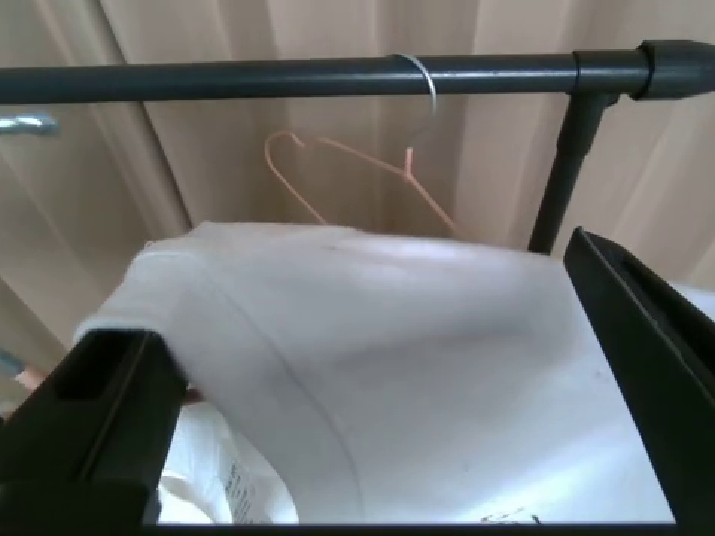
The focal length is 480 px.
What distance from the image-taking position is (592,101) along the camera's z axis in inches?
12.48

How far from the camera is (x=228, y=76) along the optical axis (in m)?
0.308

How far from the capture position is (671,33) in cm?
42.2

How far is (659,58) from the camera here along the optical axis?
301 millimetres

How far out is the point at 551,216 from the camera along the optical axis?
0.379 m

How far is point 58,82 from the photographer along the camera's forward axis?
31.3 centimetres
